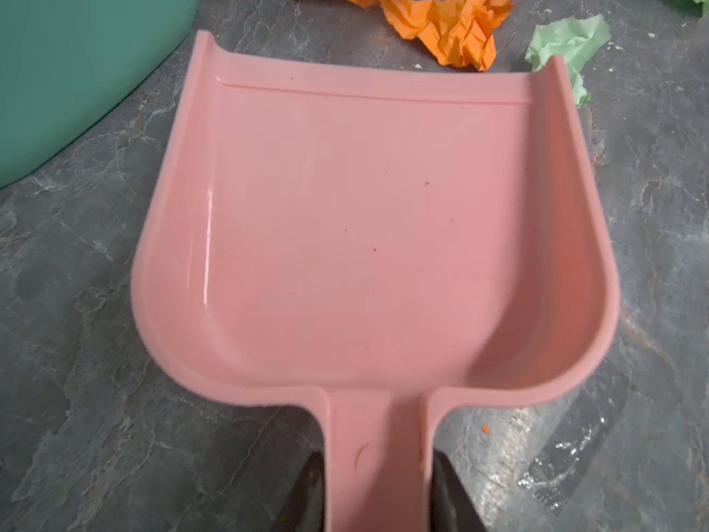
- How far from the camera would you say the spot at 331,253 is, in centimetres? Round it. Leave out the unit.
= 13
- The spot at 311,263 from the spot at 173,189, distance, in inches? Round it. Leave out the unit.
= 2
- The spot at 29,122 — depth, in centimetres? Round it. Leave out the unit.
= 15
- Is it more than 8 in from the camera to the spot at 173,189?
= no
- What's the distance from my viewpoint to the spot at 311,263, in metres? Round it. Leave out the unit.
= 0.13
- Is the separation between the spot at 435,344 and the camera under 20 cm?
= yes
